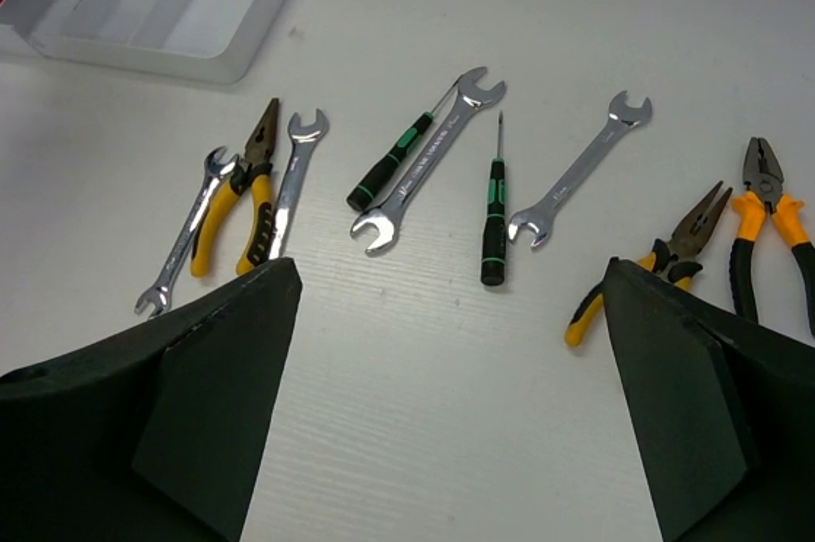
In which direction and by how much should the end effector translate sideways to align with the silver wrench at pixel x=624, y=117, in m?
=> 0.134 metres right
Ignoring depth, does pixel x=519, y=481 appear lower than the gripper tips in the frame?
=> Yes
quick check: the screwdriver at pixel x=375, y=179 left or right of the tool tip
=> Left
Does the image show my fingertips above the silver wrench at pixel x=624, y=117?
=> No
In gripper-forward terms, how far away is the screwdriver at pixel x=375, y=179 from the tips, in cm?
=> 20.7 centimetres
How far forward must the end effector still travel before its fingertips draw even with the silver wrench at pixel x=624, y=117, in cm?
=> 24.9 centimetres
